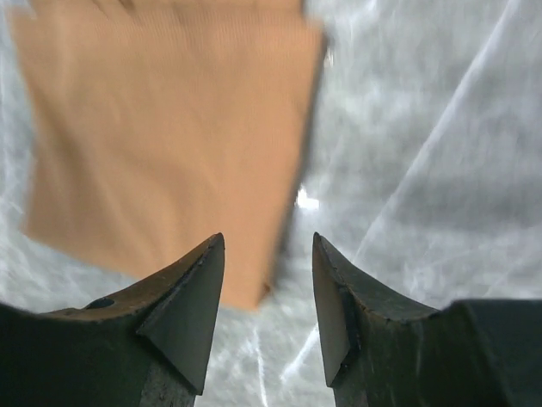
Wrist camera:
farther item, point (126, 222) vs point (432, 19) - Point (126, 222).
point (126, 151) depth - 0.23 meters.
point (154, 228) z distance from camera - 0.24 meters.
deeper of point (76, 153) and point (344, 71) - Point (76, 153).
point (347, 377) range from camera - 0.07 meters.
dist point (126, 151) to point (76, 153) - 0.05 meters.
